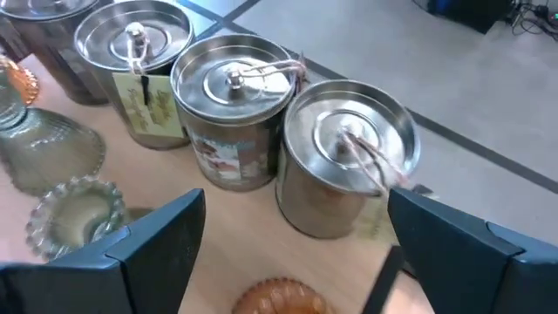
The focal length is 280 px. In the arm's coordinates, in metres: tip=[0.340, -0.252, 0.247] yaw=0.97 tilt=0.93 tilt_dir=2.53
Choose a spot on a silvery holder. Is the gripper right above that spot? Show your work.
Silvery holder: pixel (80, 212)
Going straight down, the gripper lands at: (291, 264)
Error right in the image ≈ -0.103 m
Error up in the image ≈ 0.006 m
Image right, in the arm's axes = (cos(yaw), sin(yaw)) = (cos(0.97), sin(0.97)) = (0.565, 0.825)
Image up, in the arm's axes = (-sin(yaw), cos(yaw)) = (-0.825, 0.565)
Move = error right · image right + error up · image up = -0.103 · (0.565, 0.825) + 0.006 · (-0.825, 0.565) = (-0.063, -0.082) m
New position = tip + move = (0.340, -0.252) + (-0.063, -0.082) = (0.277, -0.334) m
Length of the move = √((-0.063)² + (-0.082)²) = 0.103 m
Lined up (within 0.02 m)? 0.103 ≥ 0.02, so no
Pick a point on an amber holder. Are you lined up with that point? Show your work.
Amber holder: pixel (280, 296)
Going straight down, the gripper lands at: (291, 264)
Error right in the image ≈ -0.008 m
Error up in the image ≈ -0.020 m
Image right, in the arm's axes = (cos(yaw), sin(yaw)) = (cos(0.97), sin(0.97)) = (0.565, 0.825)
Image up, in the arm's axes = (-sin(yaw), cos(yaw)) = (-0.825, 0.565)
Move = error right · image right + error up · image up = -0.008 · (0.565, 0.825) + (-0.020) · (-0.825, 0.565) = (0.012, -0.018) m
New position = tip + move = (0.340, -0.252) + (0.012, -0.018) = (0.352, -0.270) m
Length of the move = √(0.012² + (-0.018)²) = 0.022 m
Lined up (within 0.02 m)? 0.022 ≥ 0.02, so no
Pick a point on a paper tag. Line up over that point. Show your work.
Paper tag: pixel (153, 117)
Going straight down, the gripper lands at: (291, 264)
Error right in the image ≈ -0.092 m
Error up in the image ≈ 0.079 m
Image right, in the arm's axes = (cos(yaw), sin(yaw)) = (cos(0.97), sin(0.97)) = (0.565, 0.825)
Image up, in the arm's axes = (-sin(yaw), cos(yaw)) = (-0.825, 0.565)
Move = error right · image right + error up · image up = -0.092 · (0.565, 0.825) + 0.079 · (-0.825, 0.565) = (-0.117, -0.031) m
New position = tip + move = (0.340, -0.252) + (-0.117, -0.031) = (0.223, -0.283) m
Length of the move = √((-0.117)² + (-0.031)²) = 0.121 m
Lined up before the move (within 0.02 m)? 0.121 ≥ 0.02, so no
